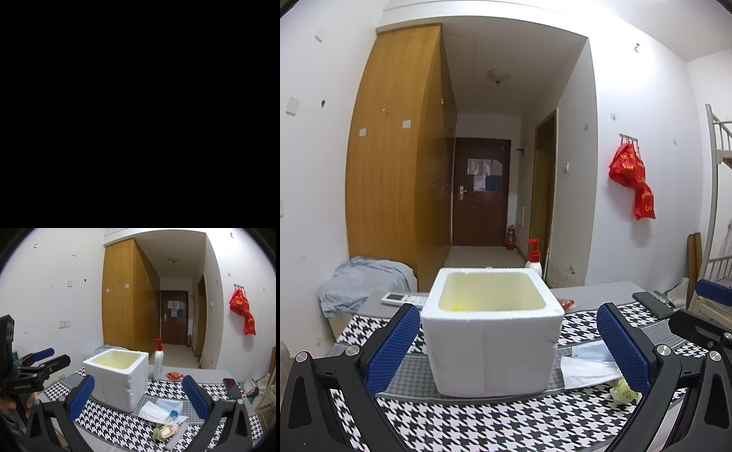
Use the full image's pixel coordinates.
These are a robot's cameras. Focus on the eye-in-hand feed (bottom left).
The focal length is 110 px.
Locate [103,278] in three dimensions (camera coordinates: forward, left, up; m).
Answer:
(1.520, 0.599, 1.167)

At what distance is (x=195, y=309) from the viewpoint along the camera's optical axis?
2783 mm

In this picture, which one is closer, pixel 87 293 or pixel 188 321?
pixel 87 293

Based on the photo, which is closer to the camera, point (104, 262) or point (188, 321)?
point (104, 262)

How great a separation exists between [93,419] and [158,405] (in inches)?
8.80

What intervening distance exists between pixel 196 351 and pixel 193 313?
1.53 meters

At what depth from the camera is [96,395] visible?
340 millimetres

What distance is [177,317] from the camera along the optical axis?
3601mm

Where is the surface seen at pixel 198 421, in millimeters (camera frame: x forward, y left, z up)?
(231, -193, -243)

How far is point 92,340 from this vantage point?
1.56 metres

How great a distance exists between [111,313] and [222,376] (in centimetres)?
166.7

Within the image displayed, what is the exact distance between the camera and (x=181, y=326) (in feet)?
11.92

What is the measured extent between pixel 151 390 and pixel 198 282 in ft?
9.40

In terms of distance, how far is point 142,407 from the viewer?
32.9 cm

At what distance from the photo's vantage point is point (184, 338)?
369.7cm

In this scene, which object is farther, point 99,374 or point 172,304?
point 172,304

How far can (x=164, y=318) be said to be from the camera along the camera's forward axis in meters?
3.80

